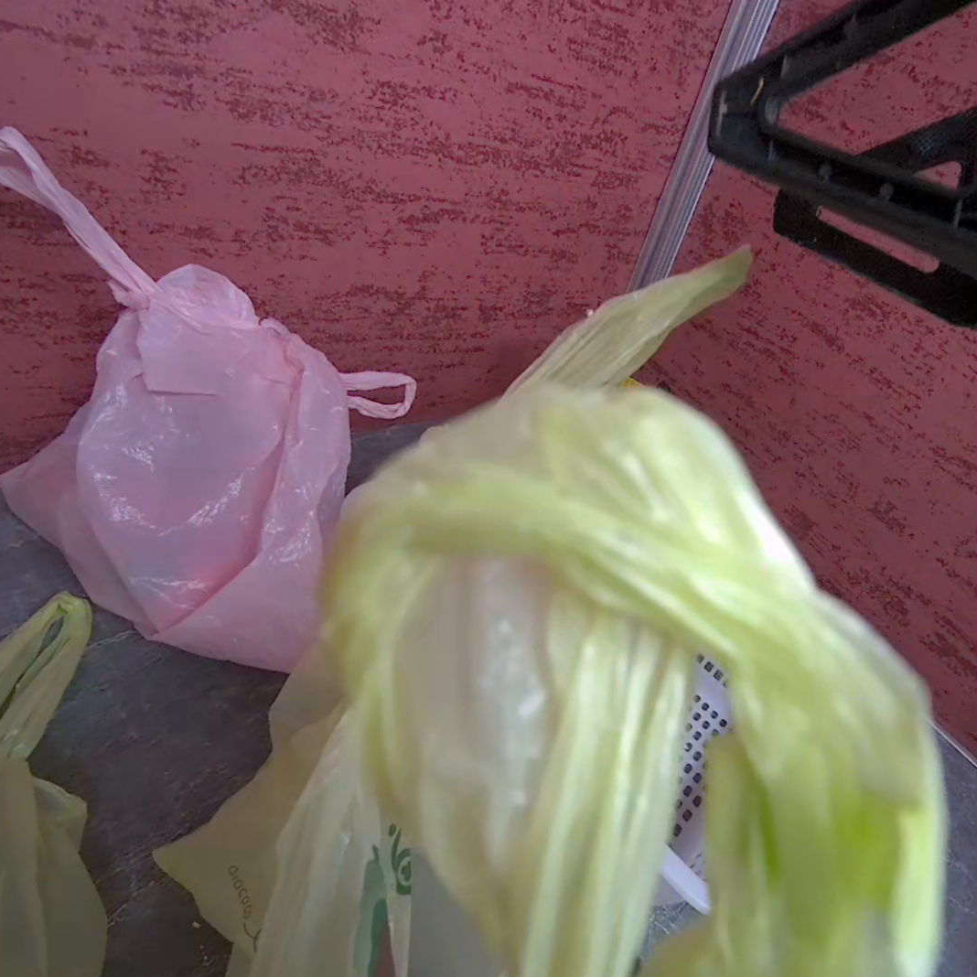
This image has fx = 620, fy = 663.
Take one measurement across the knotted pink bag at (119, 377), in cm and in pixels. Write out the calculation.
Real size ≈ 20.2 cm
Edge pixels: (27, 524), (190, 265)
Size in pixels = sqrt((190 - 27)^2 + (524 - 265)^2) = 306 px
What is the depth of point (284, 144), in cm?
45.5
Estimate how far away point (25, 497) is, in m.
0.417
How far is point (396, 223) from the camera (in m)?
0.551
